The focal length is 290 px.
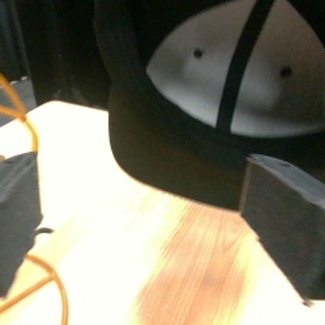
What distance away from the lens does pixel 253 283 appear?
0.31 meters

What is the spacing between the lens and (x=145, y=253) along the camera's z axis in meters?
0.33

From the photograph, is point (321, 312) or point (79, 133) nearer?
point (321, 312)

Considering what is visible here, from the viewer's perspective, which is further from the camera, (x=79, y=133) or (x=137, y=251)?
(x=79, y=133)

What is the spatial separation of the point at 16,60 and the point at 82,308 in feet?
7.95

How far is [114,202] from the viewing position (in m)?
0.39

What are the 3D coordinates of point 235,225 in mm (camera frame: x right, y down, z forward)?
(85, 76, 372)

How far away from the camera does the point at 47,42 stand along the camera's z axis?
1.32 meters

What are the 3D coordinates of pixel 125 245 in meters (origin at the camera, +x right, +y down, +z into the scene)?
(-0.043, 0.096, 0.334)

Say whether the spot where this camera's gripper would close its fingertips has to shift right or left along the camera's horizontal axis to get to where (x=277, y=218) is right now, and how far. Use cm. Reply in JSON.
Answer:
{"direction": "right", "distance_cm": 4.0}

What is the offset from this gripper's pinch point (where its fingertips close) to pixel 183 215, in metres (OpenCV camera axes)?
(0.033, 0.061, 0.266)

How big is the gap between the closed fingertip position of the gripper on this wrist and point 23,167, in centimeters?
4.5

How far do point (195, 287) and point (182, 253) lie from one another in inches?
1.63

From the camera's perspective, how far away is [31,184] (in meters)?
0.08

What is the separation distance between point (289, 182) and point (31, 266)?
29.6 centimetres

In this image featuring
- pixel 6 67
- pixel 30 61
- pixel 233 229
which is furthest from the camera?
pixel 6 67

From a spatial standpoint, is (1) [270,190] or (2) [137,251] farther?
(2) [137,251]

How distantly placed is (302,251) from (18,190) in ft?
0.25

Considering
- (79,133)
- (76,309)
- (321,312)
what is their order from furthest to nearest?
(79,133)
(321,312)
(76,309)

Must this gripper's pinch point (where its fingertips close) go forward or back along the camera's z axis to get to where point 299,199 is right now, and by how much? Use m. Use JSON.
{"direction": "back", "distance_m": 0.033}

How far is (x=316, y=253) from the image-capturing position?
0.07 m

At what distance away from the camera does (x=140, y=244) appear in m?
0.34

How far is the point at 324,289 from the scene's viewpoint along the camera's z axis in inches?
3.07

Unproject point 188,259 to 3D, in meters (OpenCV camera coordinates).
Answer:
(0.027, 0.105, 0.325)

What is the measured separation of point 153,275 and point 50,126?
0.38 metres

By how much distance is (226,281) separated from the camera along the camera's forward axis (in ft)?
1.01

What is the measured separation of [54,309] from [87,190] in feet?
0.57
